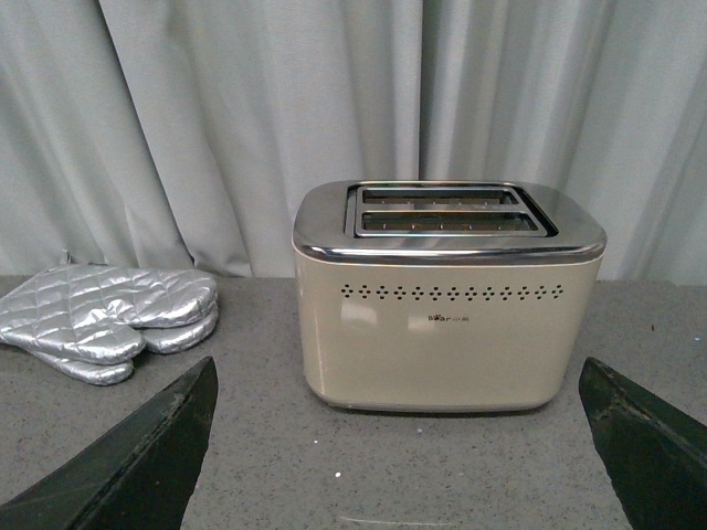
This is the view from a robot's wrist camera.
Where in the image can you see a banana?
This photo doesn't show any banana.
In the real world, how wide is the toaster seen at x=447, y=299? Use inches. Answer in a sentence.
In reality, the toaster seen at x=447, y=299 is 9.1 inches wide.
